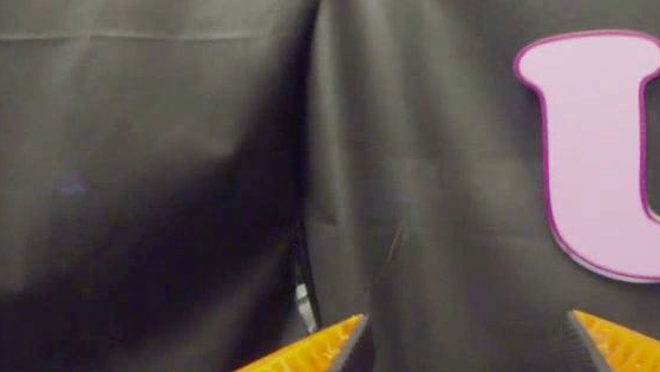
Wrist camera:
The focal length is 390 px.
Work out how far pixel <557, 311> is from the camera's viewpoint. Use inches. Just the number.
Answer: 13.0
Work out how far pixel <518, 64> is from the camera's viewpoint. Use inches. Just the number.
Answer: 13.1
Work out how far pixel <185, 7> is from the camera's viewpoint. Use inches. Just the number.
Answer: 13.6
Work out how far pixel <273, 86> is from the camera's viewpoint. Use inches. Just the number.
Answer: 16.1
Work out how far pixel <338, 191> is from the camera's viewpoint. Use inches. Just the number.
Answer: 16.7
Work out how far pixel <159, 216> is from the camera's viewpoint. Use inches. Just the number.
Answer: 13.2
